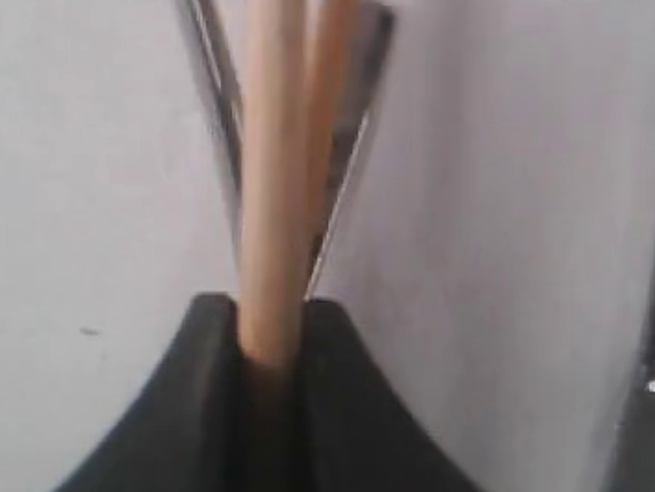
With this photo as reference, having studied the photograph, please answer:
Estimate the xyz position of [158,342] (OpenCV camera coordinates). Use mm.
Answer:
(-30, 17, 161)

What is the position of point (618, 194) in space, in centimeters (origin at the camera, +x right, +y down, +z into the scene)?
(5.0, -0.9, 16.0)

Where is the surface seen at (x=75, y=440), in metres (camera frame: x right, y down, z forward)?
(-0.045, 0.035, 0.165)

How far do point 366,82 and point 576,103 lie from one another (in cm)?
3.6

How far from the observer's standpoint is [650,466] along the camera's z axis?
0.169m

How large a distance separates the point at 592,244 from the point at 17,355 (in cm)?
10.3

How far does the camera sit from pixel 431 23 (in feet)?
0.501

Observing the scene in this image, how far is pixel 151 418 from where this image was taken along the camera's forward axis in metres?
0.097

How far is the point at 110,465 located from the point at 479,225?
0.088m

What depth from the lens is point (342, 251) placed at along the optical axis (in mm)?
156

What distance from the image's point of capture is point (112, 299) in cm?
16.1

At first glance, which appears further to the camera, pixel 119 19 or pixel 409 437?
pixel 119 19

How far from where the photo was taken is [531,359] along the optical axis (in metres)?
0.165

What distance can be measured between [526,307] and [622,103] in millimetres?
38

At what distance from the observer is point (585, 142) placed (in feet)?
0.520

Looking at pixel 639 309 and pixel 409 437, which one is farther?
pixel 639 309

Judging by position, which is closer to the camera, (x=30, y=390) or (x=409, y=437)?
(x=409, y=437)

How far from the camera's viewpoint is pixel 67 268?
16.1 centimetres

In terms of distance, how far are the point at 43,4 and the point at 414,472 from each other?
0.348 ft

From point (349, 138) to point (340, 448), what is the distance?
68 mm

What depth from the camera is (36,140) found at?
157 millimetres
